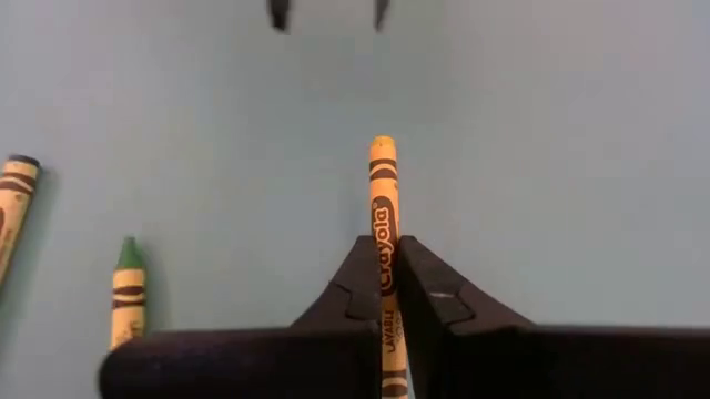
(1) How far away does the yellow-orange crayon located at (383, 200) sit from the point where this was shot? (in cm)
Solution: 10.5
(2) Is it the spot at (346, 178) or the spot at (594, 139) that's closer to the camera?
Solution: spot at (346, 178)
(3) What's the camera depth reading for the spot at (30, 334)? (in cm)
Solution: 10.8
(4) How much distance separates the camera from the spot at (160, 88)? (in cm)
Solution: 15.0
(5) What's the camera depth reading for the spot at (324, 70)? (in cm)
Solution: 16.5
